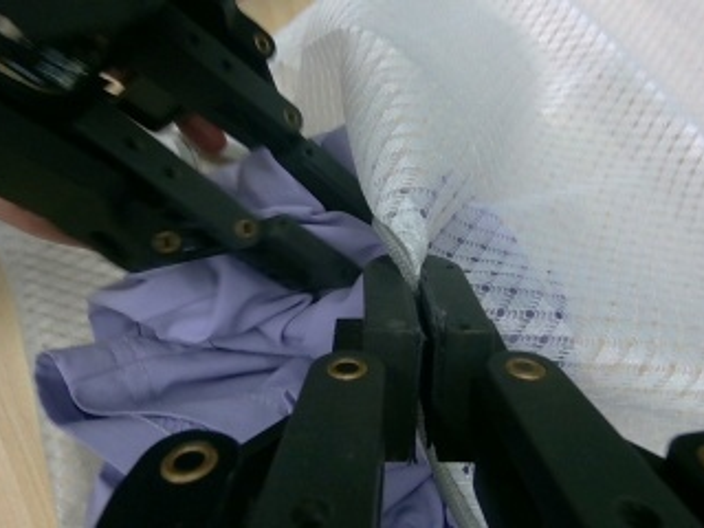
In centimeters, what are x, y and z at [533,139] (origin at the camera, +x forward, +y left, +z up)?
(23.7, -9.1, 6.2)

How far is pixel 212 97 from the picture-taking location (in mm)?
147

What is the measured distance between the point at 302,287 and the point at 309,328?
0.54 inches

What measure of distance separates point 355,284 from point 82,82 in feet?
0.301

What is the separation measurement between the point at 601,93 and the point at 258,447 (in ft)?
0.845

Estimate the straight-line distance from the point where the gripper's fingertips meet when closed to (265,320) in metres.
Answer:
0.053

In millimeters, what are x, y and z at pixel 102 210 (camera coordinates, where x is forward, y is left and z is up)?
(116, 60, 13)

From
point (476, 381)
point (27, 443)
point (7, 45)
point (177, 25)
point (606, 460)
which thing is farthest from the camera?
point (27, 443)

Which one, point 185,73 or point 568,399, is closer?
point 568,399

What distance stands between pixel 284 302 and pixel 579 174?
0.549 feet

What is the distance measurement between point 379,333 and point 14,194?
9.2cm

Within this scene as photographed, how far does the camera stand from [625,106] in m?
0.242

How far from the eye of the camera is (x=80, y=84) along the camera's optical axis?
0.115 metres

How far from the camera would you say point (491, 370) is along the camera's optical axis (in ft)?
0.228

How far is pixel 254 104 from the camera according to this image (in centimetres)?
14.9

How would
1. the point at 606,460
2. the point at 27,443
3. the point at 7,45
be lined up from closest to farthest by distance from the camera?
the point at 606,460
the point at 7,45
the point at 27,443

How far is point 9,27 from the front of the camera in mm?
101

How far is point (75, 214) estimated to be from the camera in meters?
0.117

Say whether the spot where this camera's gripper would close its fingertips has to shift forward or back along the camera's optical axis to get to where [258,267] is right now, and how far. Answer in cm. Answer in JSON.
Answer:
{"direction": "forward", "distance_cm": 2.9}

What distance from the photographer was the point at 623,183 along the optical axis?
23.1 centimetres

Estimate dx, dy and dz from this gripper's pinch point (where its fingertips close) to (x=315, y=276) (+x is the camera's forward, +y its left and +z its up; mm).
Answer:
(33, 23, 3)

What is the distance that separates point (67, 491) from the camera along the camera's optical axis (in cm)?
18.2

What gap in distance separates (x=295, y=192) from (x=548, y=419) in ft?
0.394

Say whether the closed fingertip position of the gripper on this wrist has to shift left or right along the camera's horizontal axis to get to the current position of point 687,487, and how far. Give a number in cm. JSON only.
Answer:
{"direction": "right", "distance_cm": 2.7}

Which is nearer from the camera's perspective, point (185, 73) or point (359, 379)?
point (359, 379)

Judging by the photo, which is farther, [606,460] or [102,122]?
[102,122]

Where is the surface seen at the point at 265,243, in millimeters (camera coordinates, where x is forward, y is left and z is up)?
(125, 23, 5)
